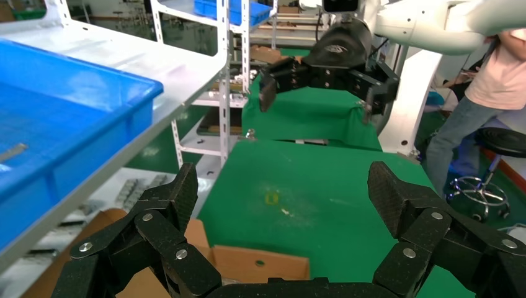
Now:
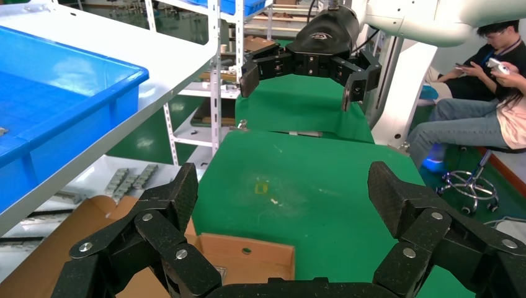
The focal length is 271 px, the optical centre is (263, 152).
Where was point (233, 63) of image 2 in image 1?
[239, 72]
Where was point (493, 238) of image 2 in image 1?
on the gripper
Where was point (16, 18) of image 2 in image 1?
[31, 34]
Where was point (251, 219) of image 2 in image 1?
[263, 230]
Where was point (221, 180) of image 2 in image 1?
[231, 190]
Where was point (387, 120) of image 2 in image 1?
[394, 127]
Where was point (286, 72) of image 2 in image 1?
[302, 85]
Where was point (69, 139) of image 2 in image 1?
[88, 155]
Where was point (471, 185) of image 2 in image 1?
[480, 191]
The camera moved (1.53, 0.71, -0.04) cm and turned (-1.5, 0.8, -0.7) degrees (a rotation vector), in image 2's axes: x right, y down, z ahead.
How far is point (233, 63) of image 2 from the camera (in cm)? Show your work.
In image 1: (239, 72)
Lens distortion: small
Corrected for the turn = (239, 72) rotated by (1.5, -0.8, 0.7) degrees = (236, 64)
Disparity in x = 236 - 233 = 3 px, too small to triangulate
Estimated depth ~ 189.3 cm
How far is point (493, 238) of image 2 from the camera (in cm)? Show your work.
In image 1: it moves with the camera, so can't triangulate
Estimated depth ~ 9.2 cm
